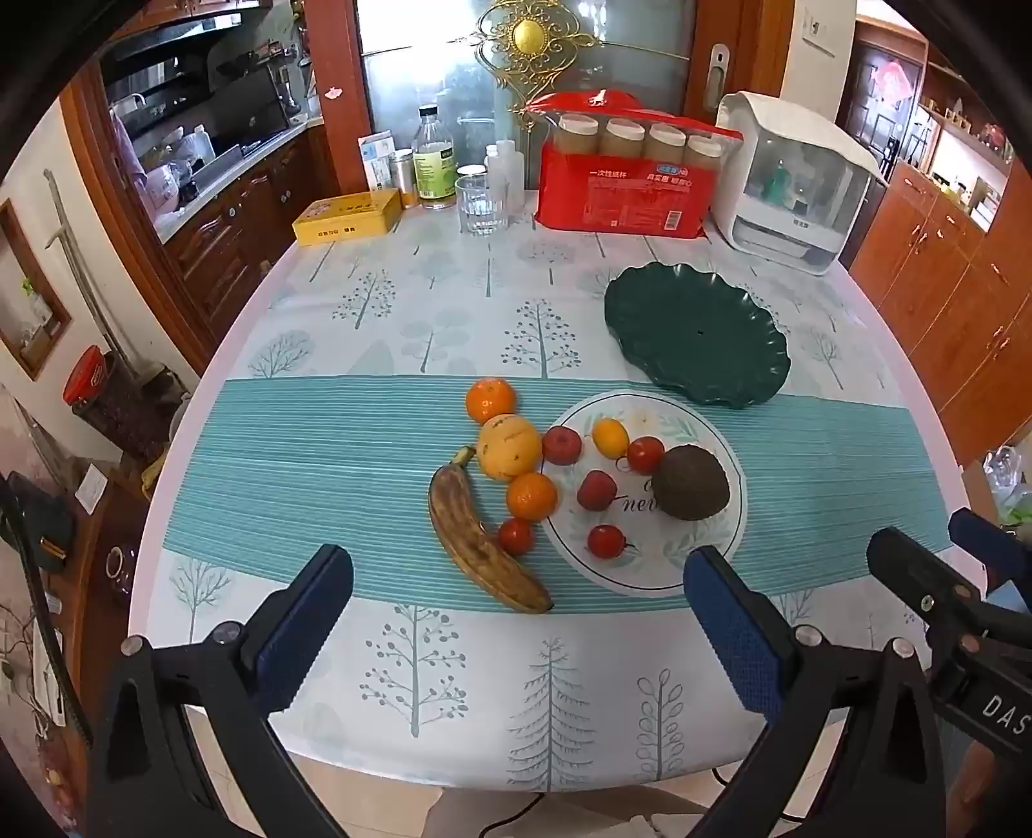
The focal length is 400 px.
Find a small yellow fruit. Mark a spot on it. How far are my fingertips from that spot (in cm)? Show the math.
Where the fingertips would meet: pixel (512, 540), depth ≈ 13.1 cm
Small yellow fruit: pixel (611, 438), depth ≈ 33.1 cm
Forward = object depth - fingertip depth = 33.1 - 13.1 = 20.0 cm
Right of the fingertips ≈ 8.3 cm
Down from the fingertips ≈ -3.4 cm
Total distance = √(forward² + right² + down²) = √(20.0² + 8.3² + (-3.4)²) = 21.9 cm
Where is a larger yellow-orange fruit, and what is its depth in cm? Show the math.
Pixel: (510, 443)
Opposite edges: (477, 459), (537, 433)
Span in pixels = √((537 - 477)² + (459 - 433)²) = 65 px
Real span ≈ 5.1 cm
Distance from the camera = focal length · real span / span in pixels = 400 · 5.1 / 65 = 31.4 cm
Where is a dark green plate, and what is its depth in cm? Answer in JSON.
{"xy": [693, 330], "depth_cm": 43.1}
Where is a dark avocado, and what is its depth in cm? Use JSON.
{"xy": [689, 481], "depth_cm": 28.6}
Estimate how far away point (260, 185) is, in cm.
121.3
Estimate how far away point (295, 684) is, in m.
0.069
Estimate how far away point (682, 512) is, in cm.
28.9
